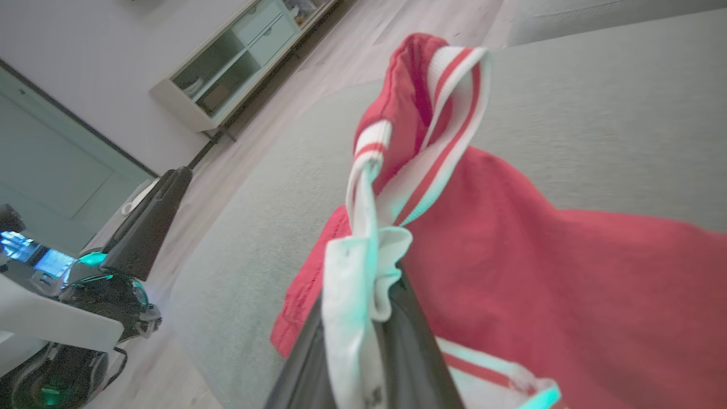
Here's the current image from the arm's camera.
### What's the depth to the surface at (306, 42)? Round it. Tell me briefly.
About 96 in.

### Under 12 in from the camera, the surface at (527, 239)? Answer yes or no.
yes

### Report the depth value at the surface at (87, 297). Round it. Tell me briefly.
The surface at (87, 297) sits about 8 in away.

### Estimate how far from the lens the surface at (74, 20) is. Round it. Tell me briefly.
Roughly 55 in.

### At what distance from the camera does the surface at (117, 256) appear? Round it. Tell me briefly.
Its depth is about 8 in.

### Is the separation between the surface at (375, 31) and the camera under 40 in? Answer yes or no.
no

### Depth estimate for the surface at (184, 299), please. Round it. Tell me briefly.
About 15 in.

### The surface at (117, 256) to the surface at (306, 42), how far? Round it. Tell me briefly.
Straight line: 111 in.

